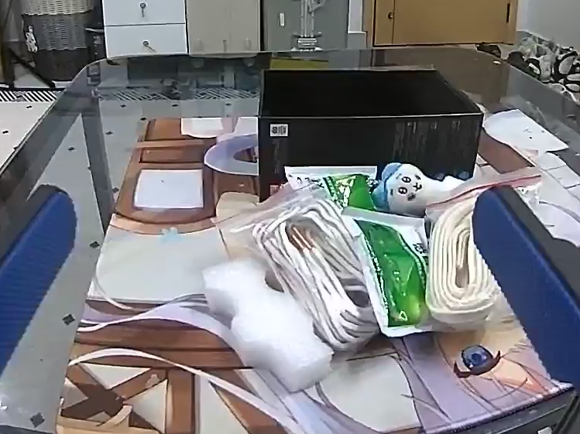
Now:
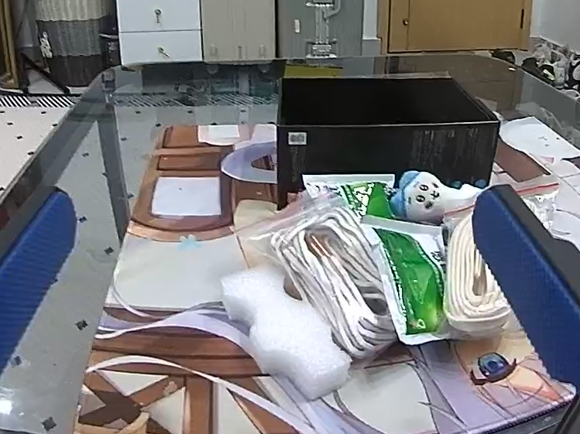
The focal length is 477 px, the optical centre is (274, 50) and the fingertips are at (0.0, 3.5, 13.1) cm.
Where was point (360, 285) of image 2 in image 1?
[342, 277]
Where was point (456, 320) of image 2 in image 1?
[438, 312]
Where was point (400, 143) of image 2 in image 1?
[383, 135]
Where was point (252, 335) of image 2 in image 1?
[234, 328]
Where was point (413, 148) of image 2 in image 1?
[396, 140]
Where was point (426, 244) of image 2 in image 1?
[408, 236]
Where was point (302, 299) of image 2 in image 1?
[284, 292]
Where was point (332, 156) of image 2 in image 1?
[314, 148]
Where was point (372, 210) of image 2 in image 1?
[354, 201]
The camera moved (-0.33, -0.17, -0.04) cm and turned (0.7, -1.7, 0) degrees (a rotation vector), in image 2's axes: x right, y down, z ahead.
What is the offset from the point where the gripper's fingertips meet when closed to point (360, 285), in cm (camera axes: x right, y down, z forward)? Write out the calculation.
Match in image 1: (342, 277)
Lens distortion: too large to triangulate
Estimated depth ≈ 24.0 cm
Right of the camera ≈ 4.8 cm
Down from the camera ≈ 13.1 cm
From the fingertips = (right, down, depth) − fingertips = (4.8, 13.1, 24.0) − (0.0, 3.5, 13.1) = (4.8, 9.6, 10.9) cm
Is that point where the fingertips would close? no
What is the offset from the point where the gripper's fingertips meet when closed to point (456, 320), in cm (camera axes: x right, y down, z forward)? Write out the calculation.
Match in image 1: (438, 312)
Lens distortion: too large to triangulate
Estimated depth ≈ 19.9 cm
Right of the camera ≈ 9.1 cm
Down from the camera ≈ 13.6 cm
From the fingertips = (right, down, depth) − fingertips = (9.1, 13.6, 19.9) − (0.0, 3.5, 13.1) = (9.1, 10.1, 6.8) cm
Is that point where the fingertips would close? no
